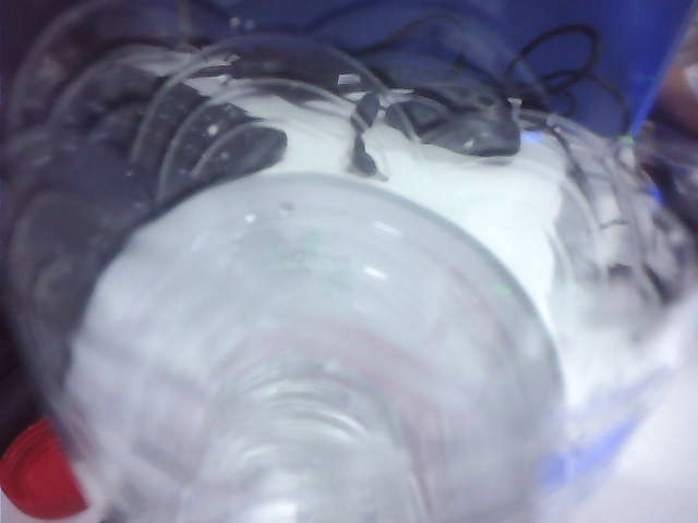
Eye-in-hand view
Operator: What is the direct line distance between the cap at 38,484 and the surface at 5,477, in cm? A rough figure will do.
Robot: About 1 centimeter
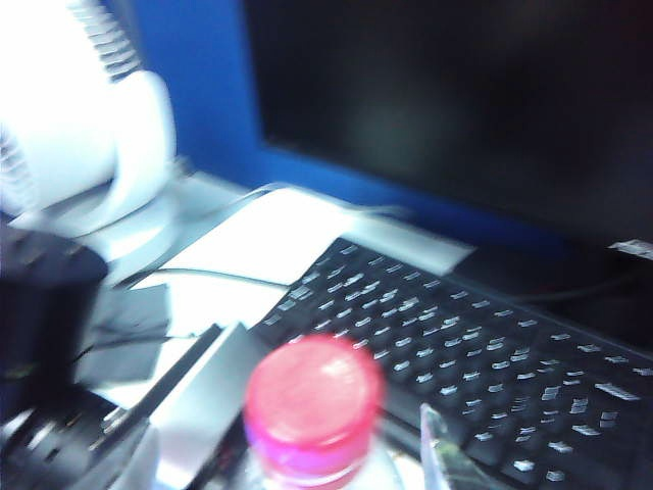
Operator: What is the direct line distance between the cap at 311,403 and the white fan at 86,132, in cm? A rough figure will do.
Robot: About 42 centimeters
